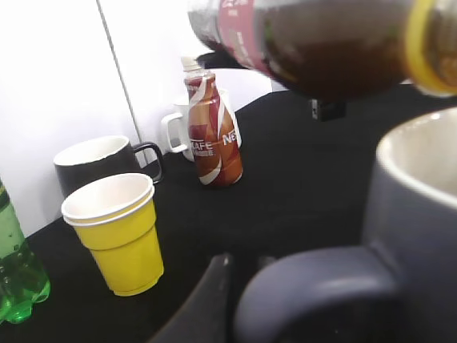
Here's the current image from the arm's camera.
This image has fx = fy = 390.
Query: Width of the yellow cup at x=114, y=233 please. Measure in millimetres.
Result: 58 mm
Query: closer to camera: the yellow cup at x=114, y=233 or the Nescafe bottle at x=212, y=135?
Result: The yellow cup
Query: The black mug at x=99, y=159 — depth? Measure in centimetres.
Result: 40.4 cm
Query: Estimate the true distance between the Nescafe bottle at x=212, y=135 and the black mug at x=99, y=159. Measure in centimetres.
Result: 12.8 cm
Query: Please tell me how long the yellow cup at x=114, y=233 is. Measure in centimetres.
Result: 10.1 cm
